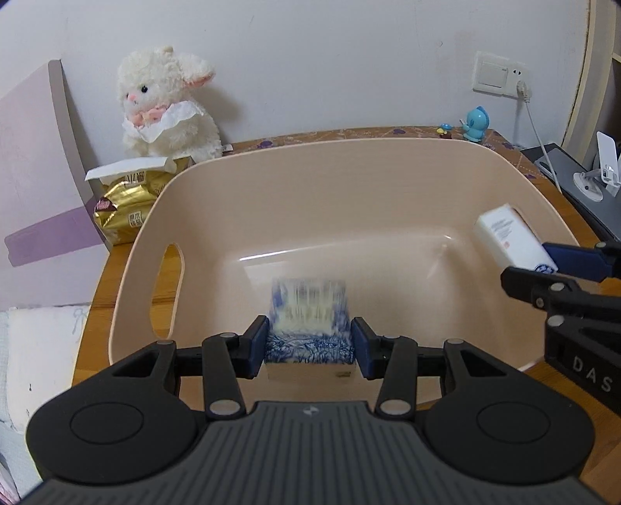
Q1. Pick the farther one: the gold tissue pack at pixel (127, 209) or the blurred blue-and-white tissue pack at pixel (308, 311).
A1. the gold tissue pack

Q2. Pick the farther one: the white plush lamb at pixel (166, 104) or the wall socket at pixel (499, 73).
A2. the wall socket

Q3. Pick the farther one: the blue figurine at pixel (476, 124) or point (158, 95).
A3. the blue figurine at pixel (476, 124)

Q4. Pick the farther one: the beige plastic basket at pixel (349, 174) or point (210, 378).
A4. the beige plastic basket at pixel (349, 174)

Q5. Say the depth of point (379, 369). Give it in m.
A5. 0.10 meters

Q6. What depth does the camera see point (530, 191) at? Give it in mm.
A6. 185 millimeters

